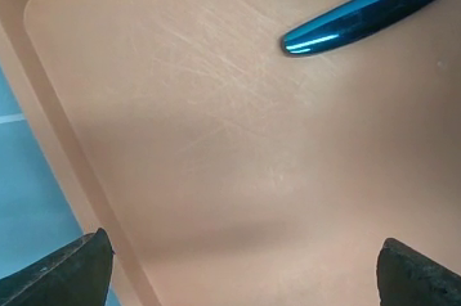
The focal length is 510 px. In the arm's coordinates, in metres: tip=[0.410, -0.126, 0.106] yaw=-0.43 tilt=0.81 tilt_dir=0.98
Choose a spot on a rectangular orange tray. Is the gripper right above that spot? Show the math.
Rectangular orange tray: pixel (249, 174)
Where the gripper would land: (216, 214)
Error right in the picture ≈ 0.014 m
Error up in the picture ≈ 0.017 m
Picture right, in the arm's axes = (cos(yaw), sin(yaw)) = (cos(-0.43), sin(-0.43)) = (0.909, -0.417)
Picture up, in the arm's axes = (-sin(yaw), cos(yaw)) = (0.417, 0.909)
Move = error right × picture right + error up × picture up = 0.014 × (0.909, -0.417) + 0.017 × (0.417, 0.909) = (0.020, 0.010) m
Goal = tip + move = (0.410, -0.126) + (0.020, 0.010) = (0.430, -0.116) m
Distance to move = √(0.020² + 0.010²) = 0.022 m
Lined up (within 0.02 m)? 0.022 ≥ 0.02, so no
